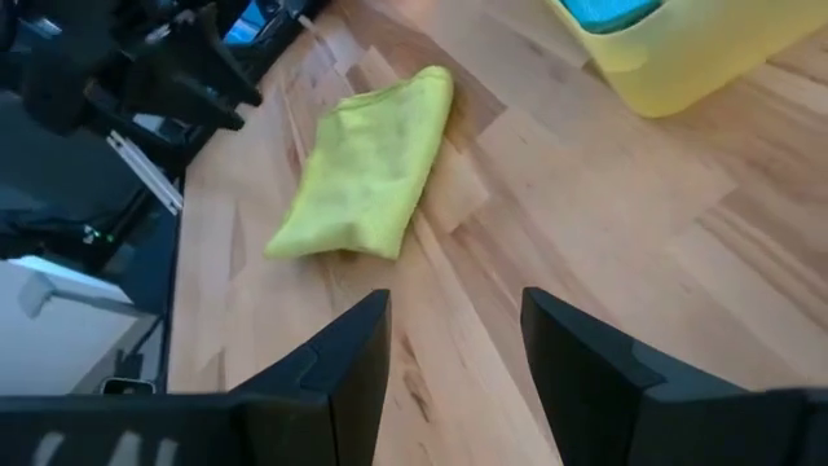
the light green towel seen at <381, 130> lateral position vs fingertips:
4.2 centimeters left
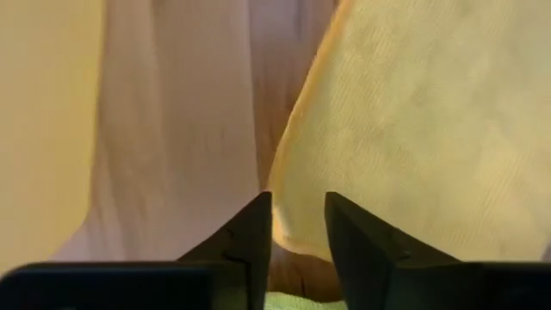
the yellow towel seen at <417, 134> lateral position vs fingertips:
6.2 centimeters right
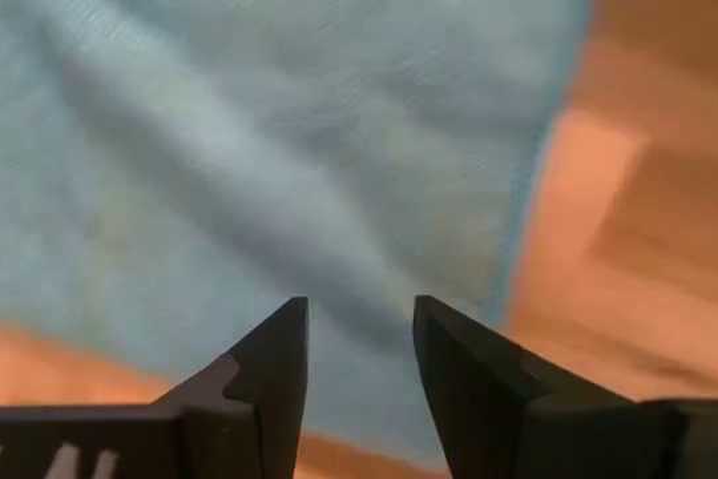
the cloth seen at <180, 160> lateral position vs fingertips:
5.8 centimeters left
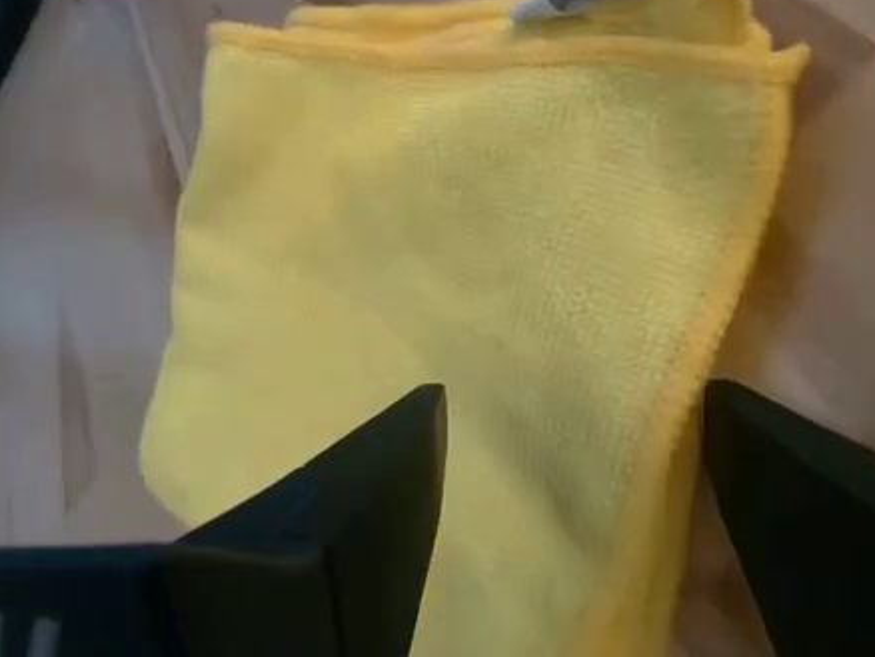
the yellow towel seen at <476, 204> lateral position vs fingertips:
2.0 centimeters left
